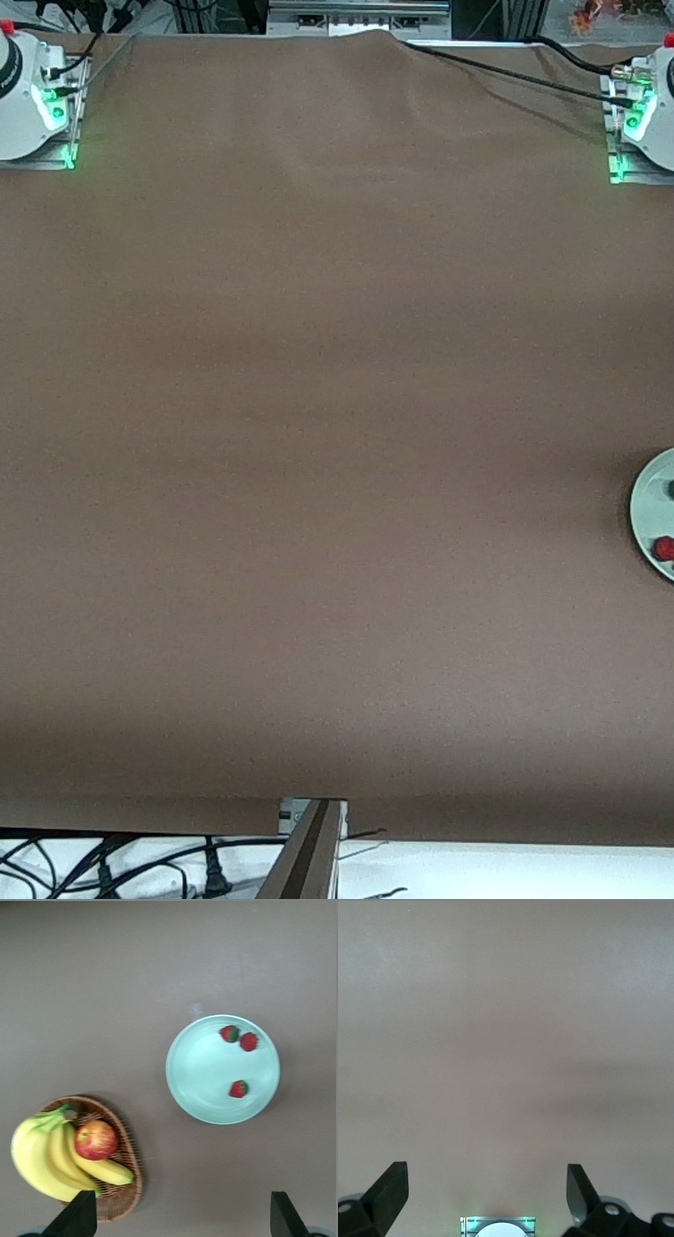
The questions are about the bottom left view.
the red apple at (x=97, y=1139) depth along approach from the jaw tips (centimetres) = 36.7
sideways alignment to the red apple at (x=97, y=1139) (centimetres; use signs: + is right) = -18.2
